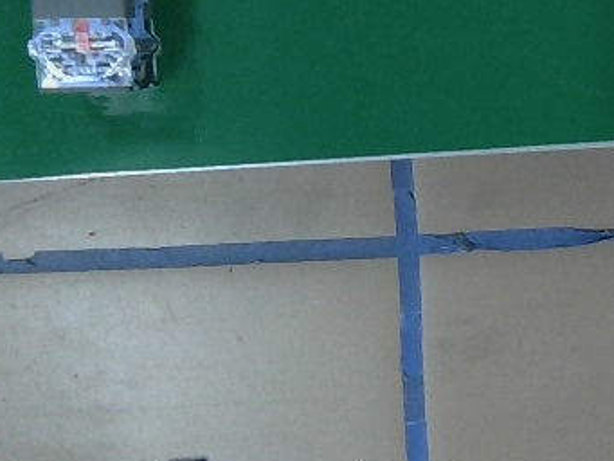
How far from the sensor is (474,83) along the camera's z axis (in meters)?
0.30

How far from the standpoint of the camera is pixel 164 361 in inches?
16.40

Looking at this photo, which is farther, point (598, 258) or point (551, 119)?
point (598, 258)

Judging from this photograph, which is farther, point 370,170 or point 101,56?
point 370,170

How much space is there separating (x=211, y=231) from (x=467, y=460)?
0.16 metres

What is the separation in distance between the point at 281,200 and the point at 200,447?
0.13m

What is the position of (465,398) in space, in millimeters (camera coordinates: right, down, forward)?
(75, 80, 399)

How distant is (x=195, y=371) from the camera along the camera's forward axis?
0.42m

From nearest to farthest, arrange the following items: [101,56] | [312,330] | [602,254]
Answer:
[101,56], [602,254], [312,330]

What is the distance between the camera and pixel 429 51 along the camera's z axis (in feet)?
0.98

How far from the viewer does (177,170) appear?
12.56 inches

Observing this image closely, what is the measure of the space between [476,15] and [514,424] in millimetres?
203

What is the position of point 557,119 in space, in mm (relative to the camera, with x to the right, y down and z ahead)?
(91, -40, 296)

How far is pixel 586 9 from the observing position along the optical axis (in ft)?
0.95

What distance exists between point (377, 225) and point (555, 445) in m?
0.14

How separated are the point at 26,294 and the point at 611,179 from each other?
0.922 ft

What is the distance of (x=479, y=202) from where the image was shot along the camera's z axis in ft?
1.25

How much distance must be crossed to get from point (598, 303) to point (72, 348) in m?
0.25

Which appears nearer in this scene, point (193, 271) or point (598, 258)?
point (598, 258)

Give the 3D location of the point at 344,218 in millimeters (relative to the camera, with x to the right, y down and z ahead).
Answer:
(18, -5, 391)

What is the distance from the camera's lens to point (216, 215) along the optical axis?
399mm

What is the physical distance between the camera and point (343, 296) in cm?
39.8

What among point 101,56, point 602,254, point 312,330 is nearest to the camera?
point 101,56
